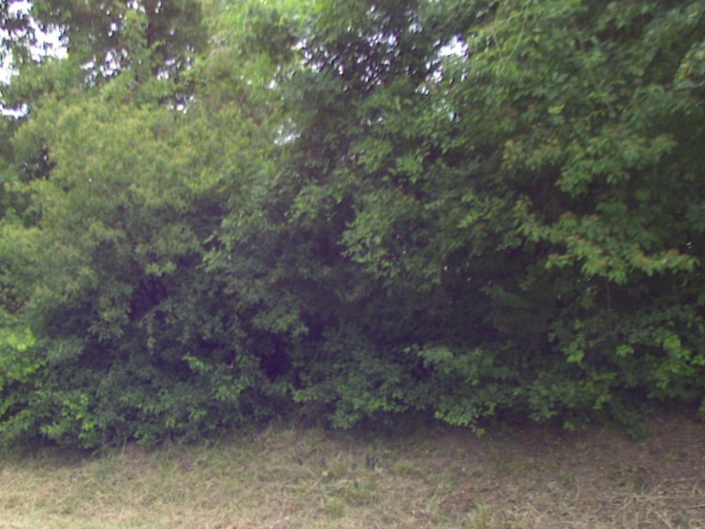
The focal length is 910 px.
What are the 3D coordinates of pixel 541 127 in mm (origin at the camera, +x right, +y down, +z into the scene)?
(1169, -845, 6503)

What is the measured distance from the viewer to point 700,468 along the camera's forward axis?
704 cm

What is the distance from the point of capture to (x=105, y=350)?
34.7 ft

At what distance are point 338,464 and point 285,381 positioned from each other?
1.23m

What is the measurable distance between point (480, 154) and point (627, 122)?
182 centimetres

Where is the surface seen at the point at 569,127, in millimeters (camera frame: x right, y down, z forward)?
(1333, -835, 6477)

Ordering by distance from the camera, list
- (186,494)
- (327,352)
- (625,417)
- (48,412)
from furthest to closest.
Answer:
(48,412)
(327,352)
(186,494)
(625,417)

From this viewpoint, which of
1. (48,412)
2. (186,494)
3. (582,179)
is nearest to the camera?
(582,179)

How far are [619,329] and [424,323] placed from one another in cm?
180

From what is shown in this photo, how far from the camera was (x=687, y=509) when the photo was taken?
6.66 metres

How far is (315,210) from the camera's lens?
8.22 m

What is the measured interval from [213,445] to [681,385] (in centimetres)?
412

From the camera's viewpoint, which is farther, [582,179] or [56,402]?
[56,402]

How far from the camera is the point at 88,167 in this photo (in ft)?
27.5

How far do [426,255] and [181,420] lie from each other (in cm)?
305

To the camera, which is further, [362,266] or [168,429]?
[168,429]

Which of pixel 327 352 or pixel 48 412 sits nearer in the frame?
pixel 327 352

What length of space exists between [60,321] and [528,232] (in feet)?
20.5

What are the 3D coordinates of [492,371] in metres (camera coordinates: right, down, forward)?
(1.08, 0.85, 7.73)

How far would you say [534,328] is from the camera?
313 inches

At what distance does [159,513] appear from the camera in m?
8.03

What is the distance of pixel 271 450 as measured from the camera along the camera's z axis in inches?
339

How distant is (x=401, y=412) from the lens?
8429 millimetres
